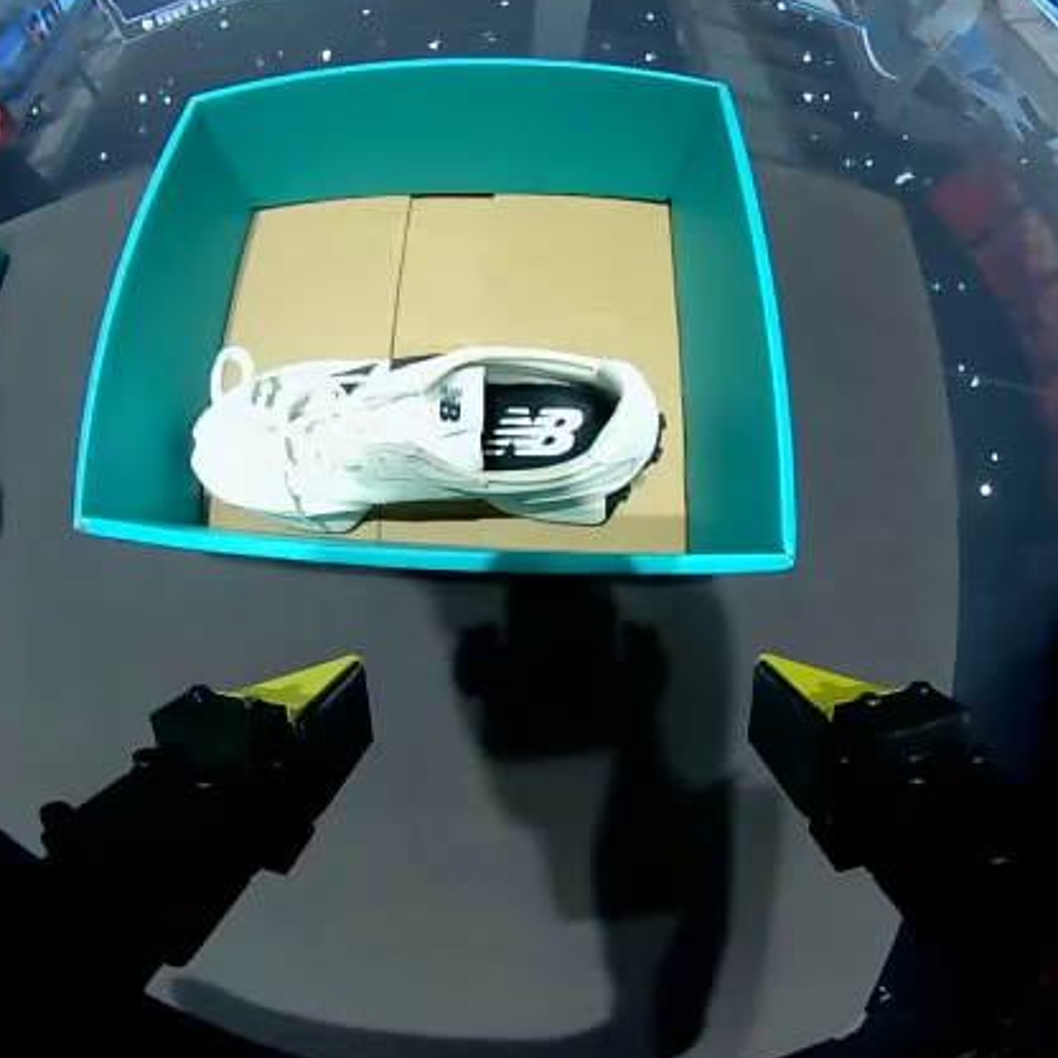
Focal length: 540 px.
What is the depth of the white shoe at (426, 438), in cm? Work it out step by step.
Real size ≈ 7.4 cm
Endpoints: (426, 357), (427, 502)
Apparent size = √((427 - 426)² + (502 - 357)²) = 145 px
Distance from the camera = focal length · real size / apparent size = 540 · 7.4 / 145 = 27.6 cm
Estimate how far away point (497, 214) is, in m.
0.39
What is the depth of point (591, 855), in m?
0.33
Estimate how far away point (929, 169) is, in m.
0.47
